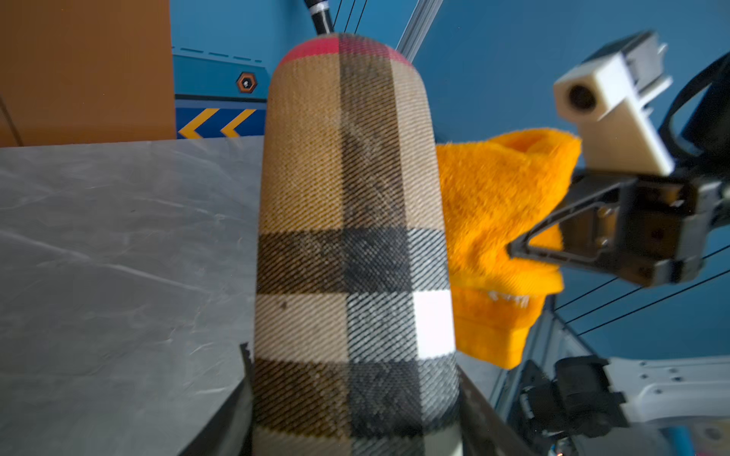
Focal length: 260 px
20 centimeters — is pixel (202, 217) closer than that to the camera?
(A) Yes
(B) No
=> B
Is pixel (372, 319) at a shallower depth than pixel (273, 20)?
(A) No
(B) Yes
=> B
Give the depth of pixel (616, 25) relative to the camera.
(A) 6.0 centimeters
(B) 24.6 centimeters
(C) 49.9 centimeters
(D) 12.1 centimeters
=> C
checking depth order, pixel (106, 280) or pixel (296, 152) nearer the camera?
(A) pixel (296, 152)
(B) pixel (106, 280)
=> A
